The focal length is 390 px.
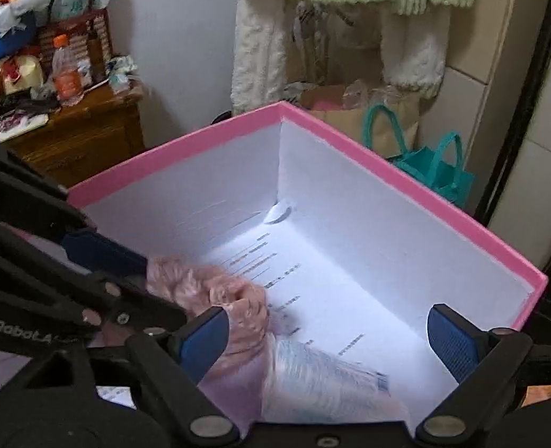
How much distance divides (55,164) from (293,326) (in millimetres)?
846

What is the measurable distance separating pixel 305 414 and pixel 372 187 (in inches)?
5.30

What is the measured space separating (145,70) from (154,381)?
4.399ft

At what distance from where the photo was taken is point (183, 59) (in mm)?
1271

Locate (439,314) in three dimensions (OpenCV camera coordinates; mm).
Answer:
(51, 29, 115)

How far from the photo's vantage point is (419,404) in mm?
218

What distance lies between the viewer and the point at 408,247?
22.5 cm

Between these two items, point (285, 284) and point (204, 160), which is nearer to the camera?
point (204, 160)

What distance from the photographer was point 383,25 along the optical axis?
90.2cm

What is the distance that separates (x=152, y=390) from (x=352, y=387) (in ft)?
0.476

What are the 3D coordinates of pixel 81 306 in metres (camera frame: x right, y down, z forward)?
(-0.063, 0.026, 0.115)

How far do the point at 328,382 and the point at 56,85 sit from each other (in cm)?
95.0

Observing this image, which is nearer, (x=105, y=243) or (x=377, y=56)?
(x=105, y=243)

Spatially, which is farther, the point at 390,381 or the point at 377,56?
the point at 377,56

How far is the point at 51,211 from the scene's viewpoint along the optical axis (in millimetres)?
163

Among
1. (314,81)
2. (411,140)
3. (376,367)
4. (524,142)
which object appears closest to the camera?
(376,367)

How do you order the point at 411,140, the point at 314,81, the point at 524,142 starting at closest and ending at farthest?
the point at 524,142, the point at 411,140, the point at 314,81

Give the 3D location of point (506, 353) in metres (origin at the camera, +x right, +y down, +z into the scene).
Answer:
(0.050, 0.029, 0.073)

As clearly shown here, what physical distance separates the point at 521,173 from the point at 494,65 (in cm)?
29.3

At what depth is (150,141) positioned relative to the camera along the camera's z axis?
139.7cm

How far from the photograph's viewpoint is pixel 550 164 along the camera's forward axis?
73.7 cm

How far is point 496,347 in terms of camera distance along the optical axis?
77 mm

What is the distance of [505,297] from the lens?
17.7cm
